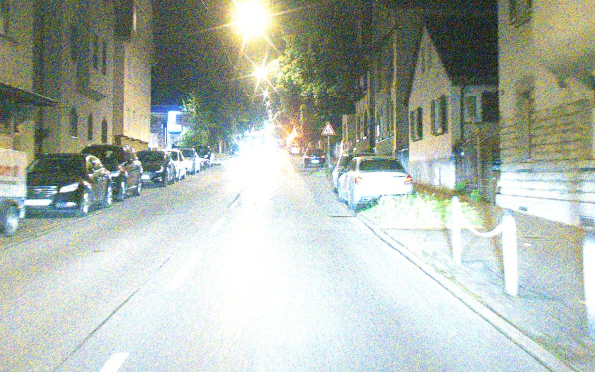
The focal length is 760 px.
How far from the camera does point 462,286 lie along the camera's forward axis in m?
8.84

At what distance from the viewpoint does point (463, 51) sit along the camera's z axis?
2835 centimetres

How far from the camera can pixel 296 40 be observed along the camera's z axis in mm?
41866

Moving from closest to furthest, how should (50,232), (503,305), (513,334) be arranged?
(513,334)
(503,305)
(50,232)

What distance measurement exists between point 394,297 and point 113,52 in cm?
3364

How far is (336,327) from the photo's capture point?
275 inches

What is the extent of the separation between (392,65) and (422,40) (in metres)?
8.84

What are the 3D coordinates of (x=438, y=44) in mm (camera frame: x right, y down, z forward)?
(5380, -5164, 28810)

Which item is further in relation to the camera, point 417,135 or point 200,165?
point 200,165

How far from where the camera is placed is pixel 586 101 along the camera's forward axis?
15580 millimetres

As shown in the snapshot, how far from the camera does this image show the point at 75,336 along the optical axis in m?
6.53

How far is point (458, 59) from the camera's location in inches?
1095

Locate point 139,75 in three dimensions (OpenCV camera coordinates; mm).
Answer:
(-9847, -6601, 47278)

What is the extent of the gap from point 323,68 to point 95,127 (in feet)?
42.1

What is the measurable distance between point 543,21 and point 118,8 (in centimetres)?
2827

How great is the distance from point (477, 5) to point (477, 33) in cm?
956

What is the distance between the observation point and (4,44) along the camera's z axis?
23834mm

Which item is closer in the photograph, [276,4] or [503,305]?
[503,305]

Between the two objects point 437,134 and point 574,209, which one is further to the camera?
point 437,134

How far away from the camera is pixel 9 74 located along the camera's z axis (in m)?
24.4

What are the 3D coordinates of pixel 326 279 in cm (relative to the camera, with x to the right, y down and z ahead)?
(36, 111, 951)

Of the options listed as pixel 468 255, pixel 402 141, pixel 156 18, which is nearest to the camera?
pixel 468 255

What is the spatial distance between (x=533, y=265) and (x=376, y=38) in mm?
34633
